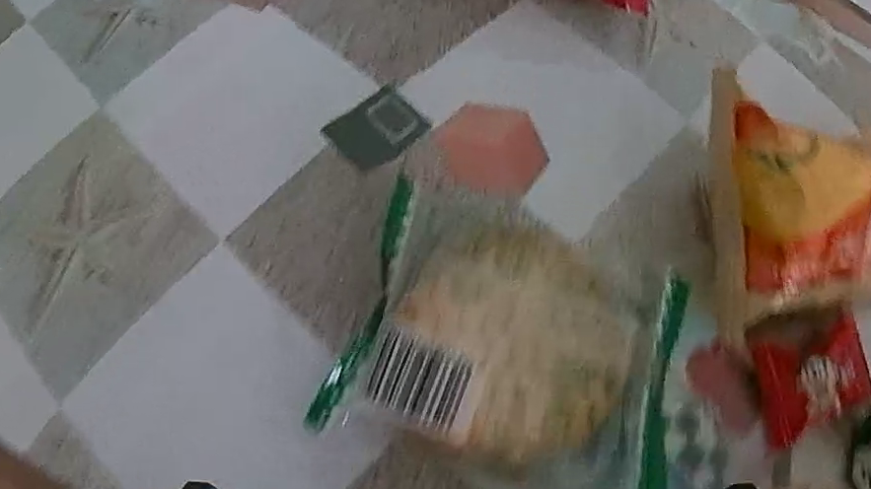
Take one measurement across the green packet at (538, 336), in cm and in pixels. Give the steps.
Physical size ~ 5.1 cm
Edge pixels: (489, 469), (572, 246)
Size in pixels = sqrt((572 - 489)**2 + (469 - 246)**2) = 238 px
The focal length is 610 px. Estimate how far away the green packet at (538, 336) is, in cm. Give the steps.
Depth = focal length * physical size / size in pixels = 610 * 5.1 / 238 = 13.1 cm
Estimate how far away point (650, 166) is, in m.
0.17
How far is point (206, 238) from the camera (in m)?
0.14
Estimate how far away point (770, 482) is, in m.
0.14
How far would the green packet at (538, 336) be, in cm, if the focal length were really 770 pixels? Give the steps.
Depth = focal length * physical size / size in pixels = 770 * 5.1 / 238 = 16.5 cm
